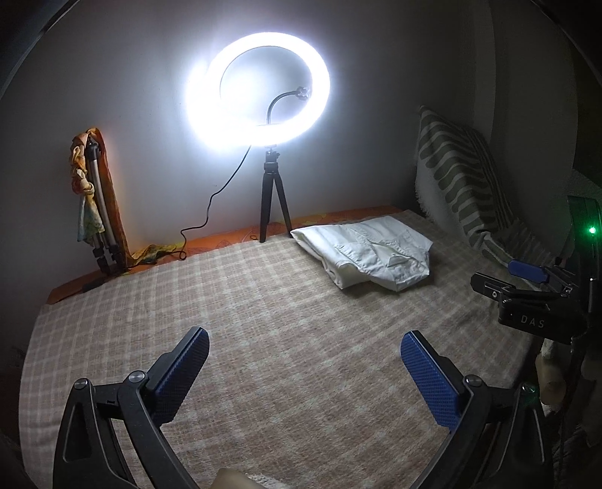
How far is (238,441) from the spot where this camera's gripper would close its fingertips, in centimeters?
18.0

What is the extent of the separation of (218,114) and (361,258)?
1.359 ft

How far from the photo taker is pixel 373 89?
20.76 inches

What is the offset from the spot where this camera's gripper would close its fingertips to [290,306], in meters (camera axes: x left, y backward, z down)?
(0.019, -0.236, 0.041)

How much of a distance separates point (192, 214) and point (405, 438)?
58.9 cm

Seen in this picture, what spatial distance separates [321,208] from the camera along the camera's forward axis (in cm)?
67.4

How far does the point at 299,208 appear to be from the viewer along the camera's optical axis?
25.19 inches

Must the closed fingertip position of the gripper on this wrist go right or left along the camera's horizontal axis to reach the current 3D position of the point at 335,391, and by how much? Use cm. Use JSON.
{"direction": "right", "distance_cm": 3.9}

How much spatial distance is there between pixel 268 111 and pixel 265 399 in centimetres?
50.5

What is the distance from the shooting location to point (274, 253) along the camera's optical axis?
49.5cm

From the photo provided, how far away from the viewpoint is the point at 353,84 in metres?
0.497

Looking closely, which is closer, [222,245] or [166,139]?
[166,139]

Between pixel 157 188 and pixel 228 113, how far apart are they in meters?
0.228

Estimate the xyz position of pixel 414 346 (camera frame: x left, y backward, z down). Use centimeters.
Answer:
(-5.2, -9.4, 4.1)

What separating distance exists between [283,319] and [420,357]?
0.893 feet

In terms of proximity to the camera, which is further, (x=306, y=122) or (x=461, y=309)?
(x=306, y=122)

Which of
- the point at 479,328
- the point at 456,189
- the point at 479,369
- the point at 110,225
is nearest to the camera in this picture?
the point at 479,369

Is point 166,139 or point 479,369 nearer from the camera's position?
point 479,369

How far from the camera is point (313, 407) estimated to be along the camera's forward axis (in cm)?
22.6

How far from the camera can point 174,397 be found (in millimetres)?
67

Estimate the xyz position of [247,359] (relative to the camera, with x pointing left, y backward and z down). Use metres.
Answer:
(0.071, -0.277, 0.132)

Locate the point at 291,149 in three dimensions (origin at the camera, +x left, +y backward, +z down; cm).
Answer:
(2.8, -53.6, -27.2)

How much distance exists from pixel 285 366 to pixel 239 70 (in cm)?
54.8

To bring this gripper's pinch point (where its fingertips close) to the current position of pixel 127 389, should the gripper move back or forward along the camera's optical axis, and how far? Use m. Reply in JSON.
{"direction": "back", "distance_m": 0.078}

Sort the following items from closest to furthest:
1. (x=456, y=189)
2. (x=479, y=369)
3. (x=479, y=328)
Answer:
(x=479, y=369), (x=479, y=328), (x=456, y=189)

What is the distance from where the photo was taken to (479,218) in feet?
1.857

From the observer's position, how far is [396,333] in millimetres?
320
